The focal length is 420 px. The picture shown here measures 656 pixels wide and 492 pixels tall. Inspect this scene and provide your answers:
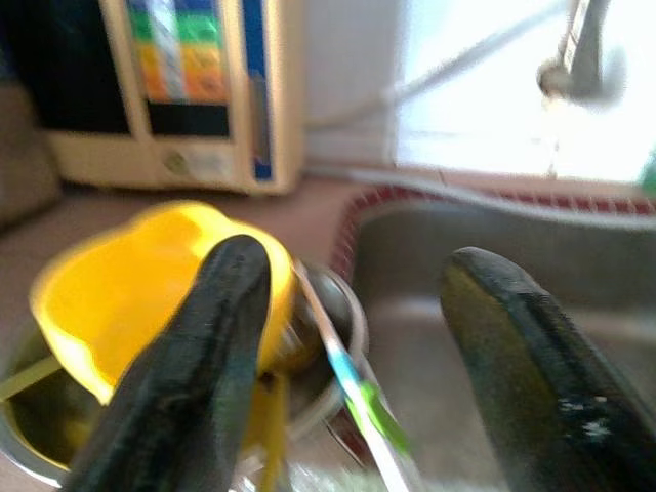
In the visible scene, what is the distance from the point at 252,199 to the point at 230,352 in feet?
1.145

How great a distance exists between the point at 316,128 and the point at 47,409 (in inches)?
16.17

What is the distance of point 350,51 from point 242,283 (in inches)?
17.57

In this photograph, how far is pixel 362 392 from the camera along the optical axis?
0.162 m

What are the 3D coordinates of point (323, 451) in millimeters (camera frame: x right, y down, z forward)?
(-4, 90, 177)

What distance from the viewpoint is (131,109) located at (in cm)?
34.2

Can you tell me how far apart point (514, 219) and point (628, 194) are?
14.8 centimetres

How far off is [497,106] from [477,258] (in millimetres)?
442

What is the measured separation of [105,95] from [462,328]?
35.7 cm

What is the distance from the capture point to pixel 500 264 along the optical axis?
8.9 centimetres

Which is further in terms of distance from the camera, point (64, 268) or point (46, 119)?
point (46, 119)

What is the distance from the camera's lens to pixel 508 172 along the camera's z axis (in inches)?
20.06

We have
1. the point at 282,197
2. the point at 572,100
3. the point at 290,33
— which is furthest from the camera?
the point at 572,100

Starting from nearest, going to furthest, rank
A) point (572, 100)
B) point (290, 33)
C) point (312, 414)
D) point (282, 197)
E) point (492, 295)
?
point (492, 295), point (312, 414), point (290, 33), point (282, 197), point (572, 100)

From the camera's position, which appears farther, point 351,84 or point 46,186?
point 351,84

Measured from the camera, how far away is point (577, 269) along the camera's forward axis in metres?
0.454

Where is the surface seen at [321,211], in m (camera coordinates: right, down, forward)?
(-0.011, -0.031, 0.396)

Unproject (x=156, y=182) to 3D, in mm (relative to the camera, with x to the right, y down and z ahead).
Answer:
(-160, -55, 372)

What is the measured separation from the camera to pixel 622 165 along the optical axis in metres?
0.491

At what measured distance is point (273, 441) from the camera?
0.148m

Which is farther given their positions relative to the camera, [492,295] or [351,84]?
[351,84]

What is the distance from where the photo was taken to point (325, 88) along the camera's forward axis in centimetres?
48.4

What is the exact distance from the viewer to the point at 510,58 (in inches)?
17.68
